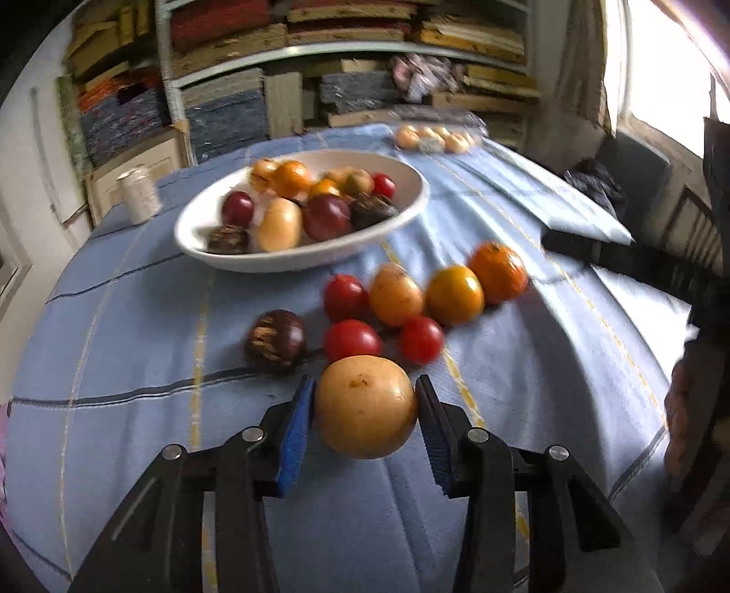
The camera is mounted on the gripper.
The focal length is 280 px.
What's the camera depth reading for the spot at (226, 393) in inches? Leave out the unit.
5.8
What's the camera depth reading for the bench near (137, 329) in inches? Leave out the unit.
7.2
What's the camera depth reading for the pale yellow round fruit near (365, 406) in inches? Leave out the unit.
3.8
What's the camera depth reading for the red tomatoes near (351, 340) in inches? Leave out the unit.
5.6
